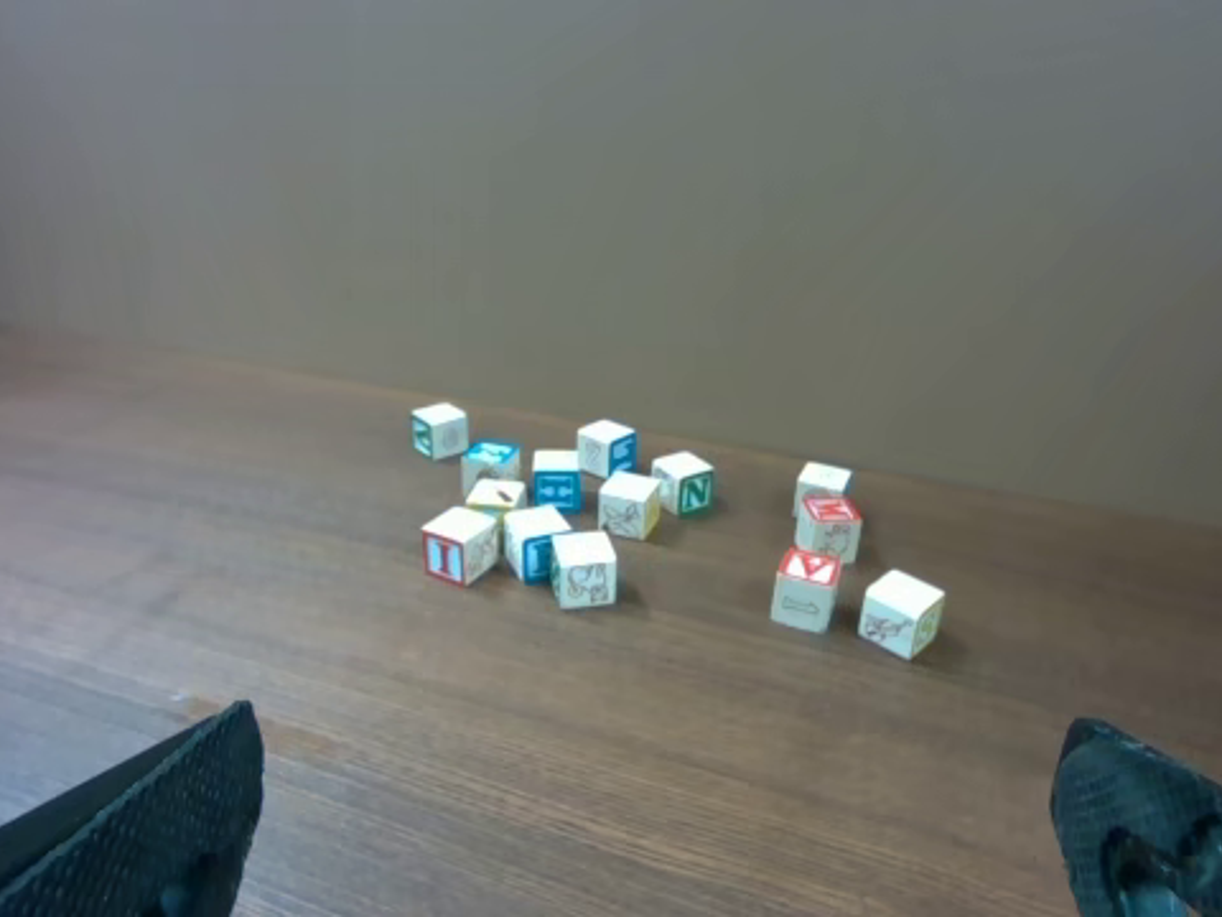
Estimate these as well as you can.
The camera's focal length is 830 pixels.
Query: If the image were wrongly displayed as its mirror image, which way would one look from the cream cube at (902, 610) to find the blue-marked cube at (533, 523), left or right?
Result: right
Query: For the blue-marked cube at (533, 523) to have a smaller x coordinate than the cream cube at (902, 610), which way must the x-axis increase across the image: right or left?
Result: right
